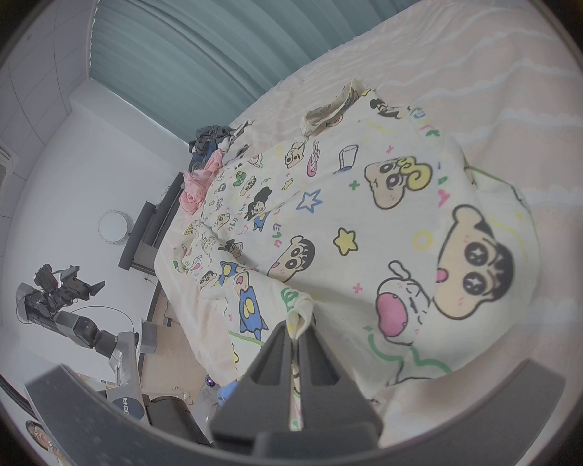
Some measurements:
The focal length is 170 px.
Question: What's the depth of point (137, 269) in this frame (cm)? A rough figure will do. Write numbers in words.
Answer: One hundred eighty-nine centimetres.

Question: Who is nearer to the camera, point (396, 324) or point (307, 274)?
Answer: Point (396, 324).

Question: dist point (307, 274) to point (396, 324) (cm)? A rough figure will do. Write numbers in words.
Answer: Eight centimetres.

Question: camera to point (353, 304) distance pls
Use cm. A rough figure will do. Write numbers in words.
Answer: Ten centimetres.

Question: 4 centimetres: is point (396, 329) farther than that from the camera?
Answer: Yes.

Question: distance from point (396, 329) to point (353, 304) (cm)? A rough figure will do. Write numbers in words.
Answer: Three centimetres.

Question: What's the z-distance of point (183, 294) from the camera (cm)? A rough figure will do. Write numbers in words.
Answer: Thirty-five centimetres.

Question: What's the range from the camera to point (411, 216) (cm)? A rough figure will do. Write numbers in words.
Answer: Nine centimetres.

